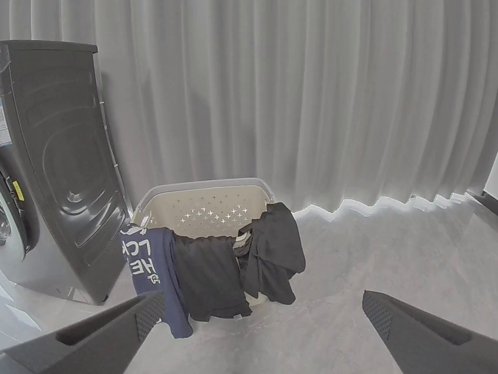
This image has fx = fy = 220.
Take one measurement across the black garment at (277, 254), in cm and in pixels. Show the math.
True span ≈ 15.7 cm
Opposite edges: (238, 259), (303, 251)
Span in pixels = √((303 − 238)² + (259 − 251)²) = 65 px
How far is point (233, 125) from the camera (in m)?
0.925
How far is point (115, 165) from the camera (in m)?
0.772
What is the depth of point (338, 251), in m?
0.879
